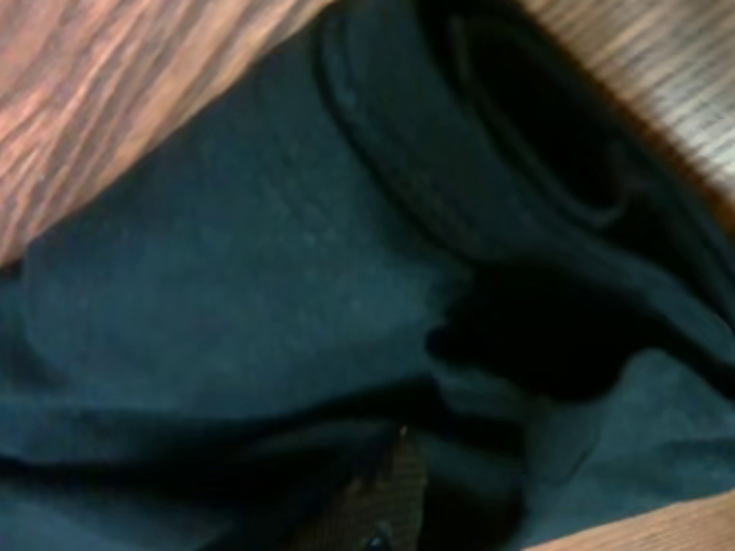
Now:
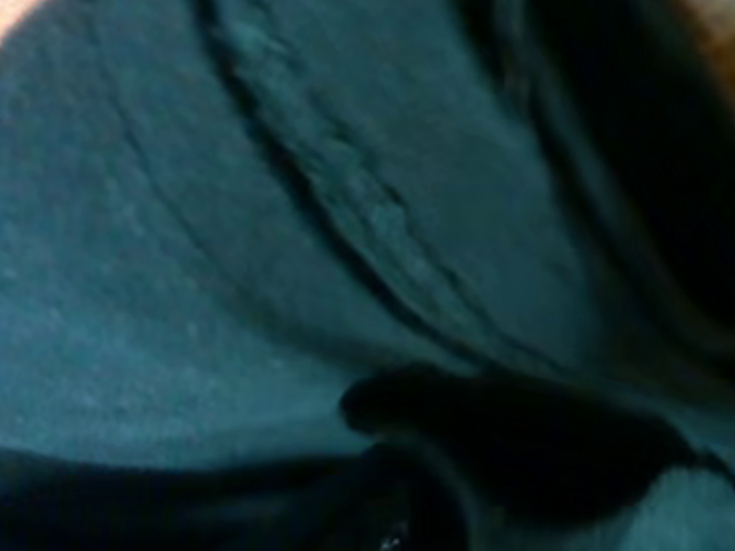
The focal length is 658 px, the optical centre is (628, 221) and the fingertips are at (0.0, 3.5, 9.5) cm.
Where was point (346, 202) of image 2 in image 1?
[397, 174]
